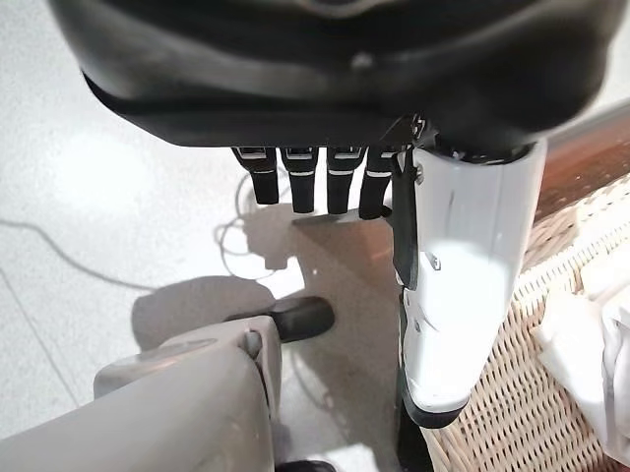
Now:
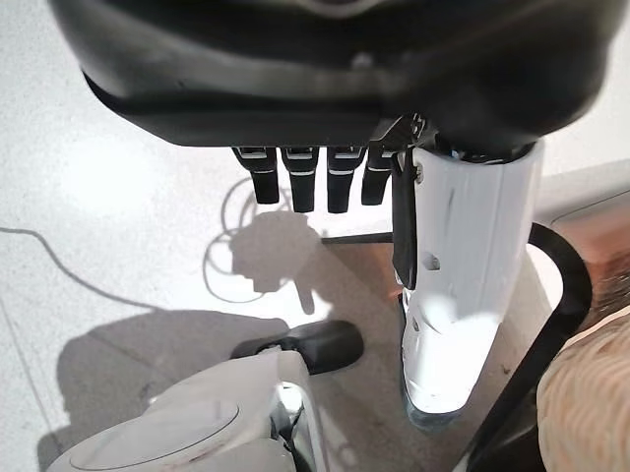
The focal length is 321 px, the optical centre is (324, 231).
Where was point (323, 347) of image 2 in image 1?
[298, 318]
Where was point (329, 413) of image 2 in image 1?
[310, 368]
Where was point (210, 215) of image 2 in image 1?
[189, 210]
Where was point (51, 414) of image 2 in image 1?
[75, 390]
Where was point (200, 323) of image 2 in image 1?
[191, 303]
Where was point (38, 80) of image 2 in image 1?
[19, 102]
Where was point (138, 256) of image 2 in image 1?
[130, 251]
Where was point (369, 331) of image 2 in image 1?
[339, 298]
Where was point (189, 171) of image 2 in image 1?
[166, 173]
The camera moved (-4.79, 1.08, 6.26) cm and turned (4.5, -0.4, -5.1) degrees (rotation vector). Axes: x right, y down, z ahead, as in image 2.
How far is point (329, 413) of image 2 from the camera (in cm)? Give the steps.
In image 1: (310, 368)
Lens distortion: small
Without the rotation = (310, 368) rotated by (-4.5, 0.4, 5.1) degrees = (298, 397)
Parallax in x = 298 - 329 = -31 px
Pixels from centre = 298 - 324 = -26 px
Depth = (focal length * move right - pixels from centre * move ahead) / parallax = (321 * (-4.79) - (-26) * 6.26) / (-31) = (-1537.59 - (-162.76)) / (-31) = -1374.83 / (-31) = 44.3 cm
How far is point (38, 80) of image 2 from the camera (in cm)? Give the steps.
In image 1: (19, 102)
Lens distortion: small
Without the rotation = (19, 102) rotated by (-4.5, 0.4, 5.1) degrees = (44, 106)
Parallax in y = 106 - 80 = 26 px
Pixels from centre = 106 - 231 = -125 px
Depth = (focal length * move down - pixels from centre * move ahead) / parallax = (321 * 1.08 - (-125) * 6.26) / 26 = (346.68 - (-782.5)) / 26 = 1129.18 / 26 = 43.4 cm
